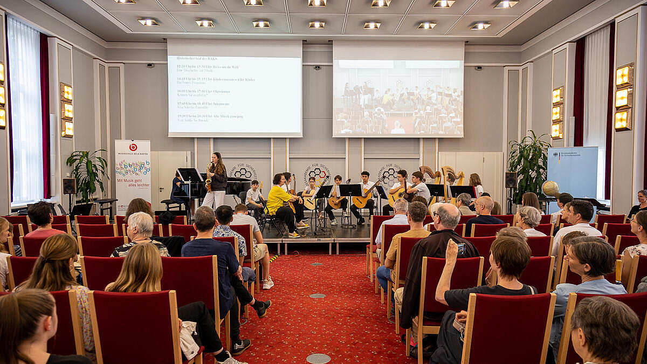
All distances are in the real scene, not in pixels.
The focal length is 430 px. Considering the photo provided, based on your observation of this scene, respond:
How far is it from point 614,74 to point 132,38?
412 inches

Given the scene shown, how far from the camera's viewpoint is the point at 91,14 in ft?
28.9

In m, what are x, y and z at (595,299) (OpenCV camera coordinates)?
(0.96, 0.41, 1.51)

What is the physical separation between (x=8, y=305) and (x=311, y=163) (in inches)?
387

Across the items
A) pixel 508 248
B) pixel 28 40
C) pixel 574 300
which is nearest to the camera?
pixel 574 300

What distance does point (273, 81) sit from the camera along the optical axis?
10703mm

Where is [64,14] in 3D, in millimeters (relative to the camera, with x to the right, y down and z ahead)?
(-5361, -3466, 8844)

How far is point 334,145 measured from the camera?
36.6ft

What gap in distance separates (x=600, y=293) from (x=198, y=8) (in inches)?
341

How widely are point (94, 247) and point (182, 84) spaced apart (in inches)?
300

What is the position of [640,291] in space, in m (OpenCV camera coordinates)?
(1.72, 0.60, 2.32)

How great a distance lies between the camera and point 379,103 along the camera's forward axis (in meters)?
10.9

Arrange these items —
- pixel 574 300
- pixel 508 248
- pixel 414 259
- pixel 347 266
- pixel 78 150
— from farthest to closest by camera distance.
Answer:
pixel 78 150 > pixel 347 266 > pixel 414 259 > pixel 508 248 > pixel 574 300

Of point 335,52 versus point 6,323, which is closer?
point 6,323

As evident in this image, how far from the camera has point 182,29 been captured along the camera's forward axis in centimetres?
992

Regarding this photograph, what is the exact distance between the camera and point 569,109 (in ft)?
29.9

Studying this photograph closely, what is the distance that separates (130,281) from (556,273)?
3092 millimetres

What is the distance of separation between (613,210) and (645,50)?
109 inches

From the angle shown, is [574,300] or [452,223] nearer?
[574,300]

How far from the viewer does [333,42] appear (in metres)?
10.7

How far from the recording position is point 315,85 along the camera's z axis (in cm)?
1106

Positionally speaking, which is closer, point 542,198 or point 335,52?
point 542,198

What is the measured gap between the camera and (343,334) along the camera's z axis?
369 centimetres
